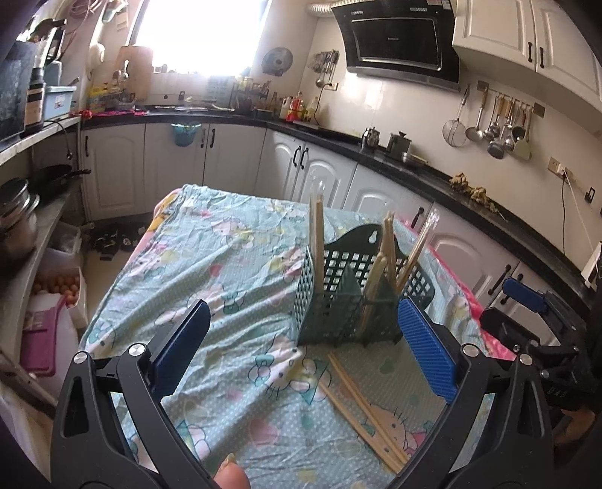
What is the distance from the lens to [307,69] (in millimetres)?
1791

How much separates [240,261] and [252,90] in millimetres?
1827

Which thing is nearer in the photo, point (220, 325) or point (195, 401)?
point (195, 401)

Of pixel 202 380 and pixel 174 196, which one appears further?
pixel 174 196

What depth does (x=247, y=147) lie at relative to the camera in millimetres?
1476

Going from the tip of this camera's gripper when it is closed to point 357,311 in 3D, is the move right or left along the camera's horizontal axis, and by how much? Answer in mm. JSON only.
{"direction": "right", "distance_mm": 70}

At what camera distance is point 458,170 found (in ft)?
3.458

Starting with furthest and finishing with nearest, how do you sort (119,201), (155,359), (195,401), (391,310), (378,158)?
1. (119,201)
2. (378,158)
3. (391,310)
4. (195,401)
5. (155,359)

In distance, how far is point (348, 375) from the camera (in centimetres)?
26.3

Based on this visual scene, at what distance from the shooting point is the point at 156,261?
1.147 ft

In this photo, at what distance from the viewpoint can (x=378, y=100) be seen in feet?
4.472

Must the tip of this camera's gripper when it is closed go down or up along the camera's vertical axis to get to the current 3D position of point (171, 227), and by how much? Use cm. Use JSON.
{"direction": "up", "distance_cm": 6.2}

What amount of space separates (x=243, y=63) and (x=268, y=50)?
257 millimetres

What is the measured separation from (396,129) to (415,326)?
1.548 meters

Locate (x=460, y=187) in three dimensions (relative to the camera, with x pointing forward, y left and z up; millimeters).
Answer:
(928, -786, 257)

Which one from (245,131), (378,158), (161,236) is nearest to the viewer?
(161,236)

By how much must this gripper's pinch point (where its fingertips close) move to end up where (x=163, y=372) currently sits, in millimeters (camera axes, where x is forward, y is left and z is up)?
(-68, 49, -13)

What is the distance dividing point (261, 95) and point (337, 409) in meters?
2.122

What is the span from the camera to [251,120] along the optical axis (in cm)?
138.6

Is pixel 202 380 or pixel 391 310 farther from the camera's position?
pixel 391 310

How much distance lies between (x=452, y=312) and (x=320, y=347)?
330 millimetres

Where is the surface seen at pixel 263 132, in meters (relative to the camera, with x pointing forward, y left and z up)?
(1.483, 0.257, 0.748)

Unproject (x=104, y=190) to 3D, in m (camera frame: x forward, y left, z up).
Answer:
(1.001, 1.184, 0.299)

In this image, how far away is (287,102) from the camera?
67.86 inches

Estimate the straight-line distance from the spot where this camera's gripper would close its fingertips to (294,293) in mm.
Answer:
245

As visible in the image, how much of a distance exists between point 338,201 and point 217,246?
78.1 cm

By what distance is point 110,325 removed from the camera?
0.215 meters
